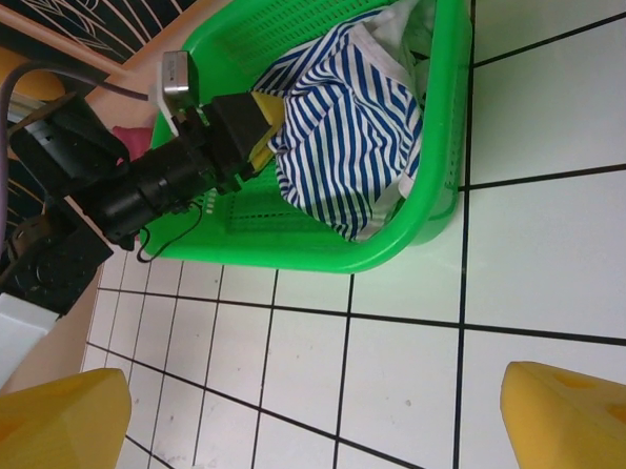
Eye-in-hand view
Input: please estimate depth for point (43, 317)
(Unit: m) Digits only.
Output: 0.323
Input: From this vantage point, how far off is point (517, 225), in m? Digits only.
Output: 0.278
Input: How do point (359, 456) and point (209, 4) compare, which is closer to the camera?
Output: point (359, 456)
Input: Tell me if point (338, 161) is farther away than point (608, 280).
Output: Yes.
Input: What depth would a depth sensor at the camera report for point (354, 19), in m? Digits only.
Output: 0.347
